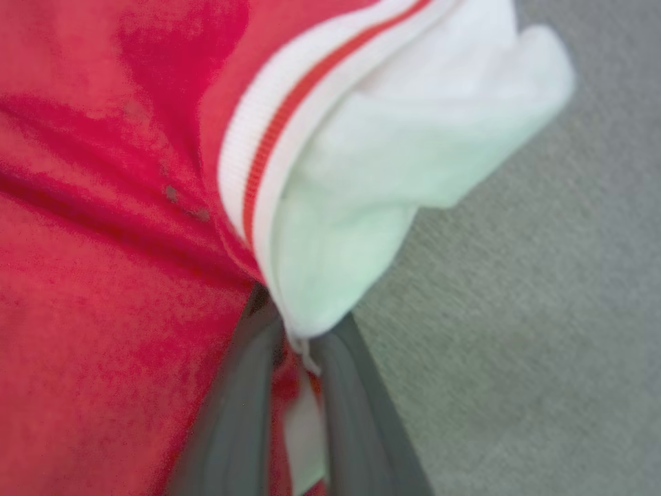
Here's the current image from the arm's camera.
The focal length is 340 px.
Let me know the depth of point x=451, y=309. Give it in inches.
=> 4.6 in
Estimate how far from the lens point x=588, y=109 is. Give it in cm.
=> 12.6 cm
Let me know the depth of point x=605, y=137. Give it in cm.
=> 12.9 cm
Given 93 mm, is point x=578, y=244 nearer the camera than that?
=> no
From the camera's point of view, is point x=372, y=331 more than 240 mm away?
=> no
